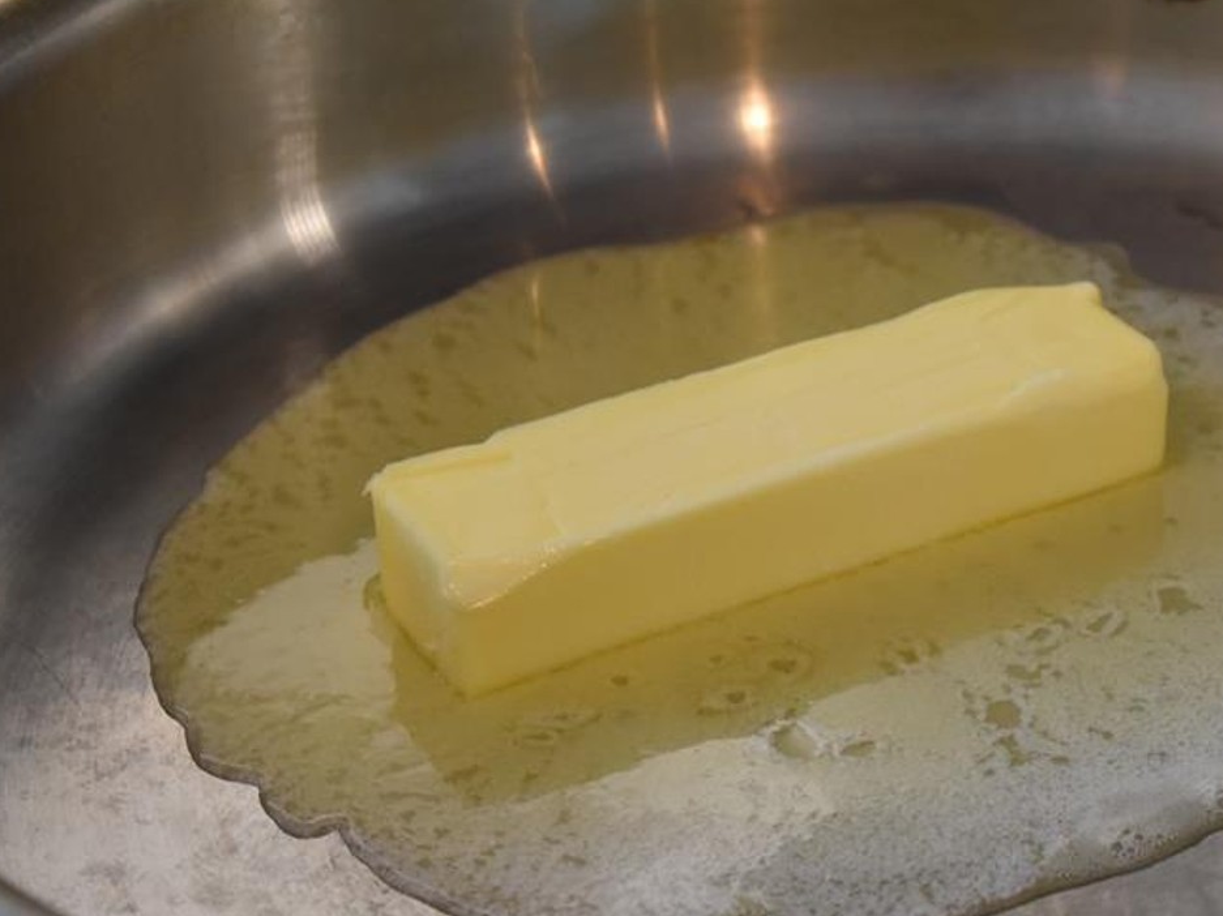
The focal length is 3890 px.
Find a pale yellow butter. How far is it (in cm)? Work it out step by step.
Location: (761, 475)
Edges: (387, 586), (1158, 359)
Span in the image = √((1158 − 387)² + (586 − 359)²) = 804 px
True span ≈ 11.5 cm
Distance = focal length × true span ÷ span in the image = 3890 × 11.5 ÷ 804 = 55.6 cm
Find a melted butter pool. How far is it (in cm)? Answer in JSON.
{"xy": [800, 685], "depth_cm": 54.4}
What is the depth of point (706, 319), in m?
0.620
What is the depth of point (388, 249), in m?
0.639
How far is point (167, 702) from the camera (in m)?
0.542
